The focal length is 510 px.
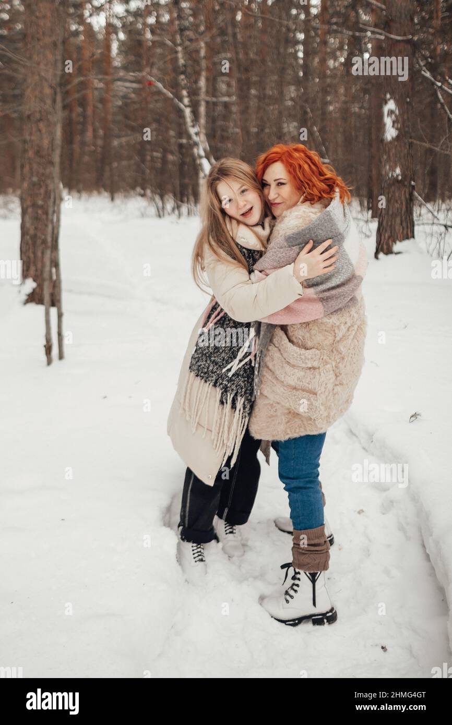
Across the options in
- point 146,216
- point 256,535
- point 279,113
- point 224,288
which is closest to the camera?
point 224,288

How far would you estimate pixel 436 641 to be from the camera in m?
1.80

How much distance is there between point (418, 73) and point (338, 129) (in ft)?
19.8

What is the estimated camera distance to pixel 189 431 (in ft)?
6.69

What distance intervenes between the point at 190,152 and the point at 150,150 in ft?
6.49

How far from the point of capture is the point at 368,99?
38.1ft

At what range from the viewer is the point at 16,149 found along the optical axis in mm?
24500

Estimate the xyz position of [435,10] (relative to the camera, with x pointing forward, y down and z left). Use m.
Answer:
(9.56, -6.61, -3.92)

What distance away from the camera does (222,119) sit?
15742mm

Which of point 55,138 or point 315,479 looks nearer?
point 315,479

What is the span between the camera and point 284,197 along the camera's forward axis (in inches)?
70.1

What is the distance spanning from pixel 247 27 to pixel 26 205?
8.87 meters

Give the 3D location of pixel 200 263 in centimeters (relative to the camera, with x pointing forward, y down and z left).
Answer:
(186, -36, 9)

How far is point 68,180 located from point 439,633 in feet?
74.8

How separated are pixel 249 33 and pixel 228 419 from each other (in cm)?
1231

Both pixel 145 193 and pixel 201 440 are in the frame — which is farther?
pixel 145 193

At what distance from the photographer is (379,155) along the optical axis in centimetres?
938

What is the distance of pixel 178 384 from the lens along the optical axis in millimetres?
2115

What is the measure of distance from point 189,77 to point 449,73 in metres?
5.88

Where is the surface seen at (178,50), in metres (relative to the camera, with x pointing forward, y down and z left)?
(4.89, -2.99, 0.45)

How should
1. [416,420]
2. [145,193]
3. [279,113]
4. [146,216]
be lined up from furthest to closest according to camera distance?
[145,193] → [146,216] → [279,113] → [416,420]

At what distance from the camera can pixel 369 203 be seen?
395 inches
